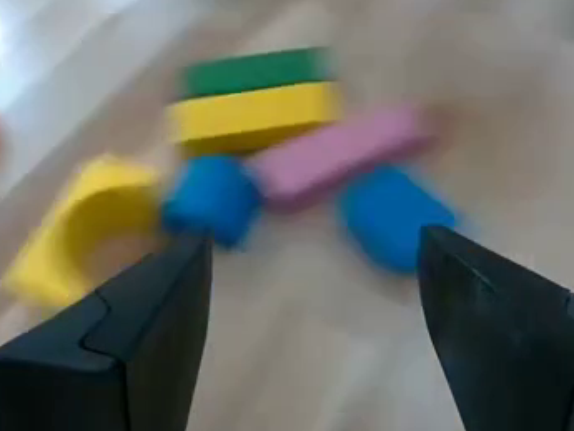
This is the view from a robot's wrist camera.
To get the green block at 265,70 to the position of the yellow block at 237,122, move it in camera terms 1.3 centimeters left, 2.7 centimeters down and 2.0 centimeters back.
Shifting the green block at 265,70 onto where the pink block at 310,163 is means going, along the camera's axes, 2.0 centimeters right, 4.7 centimeters down and 3.5 centimeters back.
